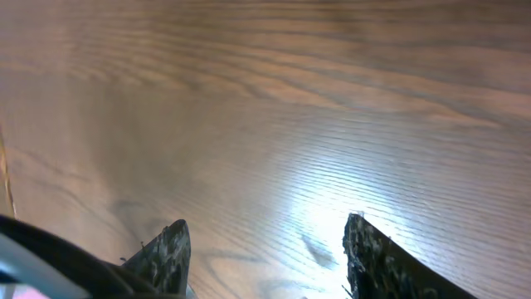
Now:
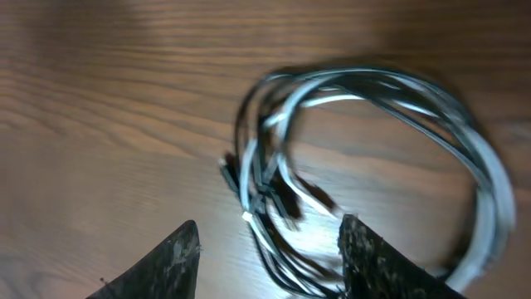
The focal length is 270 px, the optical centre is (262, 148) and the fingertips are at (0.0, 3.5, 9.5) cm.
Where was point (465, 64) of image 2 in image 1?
out of view
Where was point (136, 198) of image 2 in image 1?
[268, 149]
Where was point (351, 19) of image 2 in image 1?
out of view
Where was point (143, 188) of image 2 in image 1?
[277, 140]
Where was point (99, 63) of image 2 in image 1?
[245, 17]
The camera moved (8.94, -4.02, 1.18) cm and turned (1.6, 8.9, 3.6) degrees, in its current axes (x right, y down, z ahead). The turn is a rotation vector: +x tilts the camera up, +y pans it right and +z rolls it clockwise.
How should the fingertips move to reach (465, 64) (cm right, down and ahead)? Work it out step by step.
Same point in image 1: out of view, so can't triangulate
Estimated depth ≈ 14.9 cm
Right of the camera = (x - centre x) · depth / focal length = (465 - 262) · 14.9 / 270 = 11.2 cm
Down from the camera = (y - centre y) · depth / focal length = (64 - 148) · 14.9 / 270 = -4.6 cm
From the fingertips = (right, down, depth) - fingertips = (11.2, -4.6, 14.9) - (0.0, 3.5, 9.5) = (11.2, -8.1, 5.4) cm
Would the fingertips close on that exact spot? no
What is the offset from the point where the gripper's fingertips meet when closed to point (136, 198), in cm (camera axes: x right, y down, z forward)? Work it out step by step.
Same point in image 1: (268, 149)
Lens distortion: small
Corrected for the turn = (268, 149) rotated by (-1.6, -8.9, -3.6) degrees = (226, 158)
Disparity in x = 226 - 136 = 90 px
Pixels from centre = 226 - 262 = -36 px
Depth = (focal length · move right - pixels from centre · move ahead) / disparity = (270 · 8.94 - (-36) · 1.18) / 90 = (2413.8 - (-42.48)) / 90 = 2456.28 / 90 = 27.3 cm
Right of the camera = (x - centre x) · depth / focal length = (136 - 262) · 27.3 / 270 = -12.7 cm
Down from the camera = (y - centre y) · depth / focal length = (198 - 148) · 27.3 / 270 = 5.1 cm
From the fingertips = (right, down, depth) - fingertips = (-12.7, 5.1, 27.3) - (0.0, 3.5, 9.5) = (-12.7, 1.6, 17.8) cm
Would the fingertips close on that exact spot? no
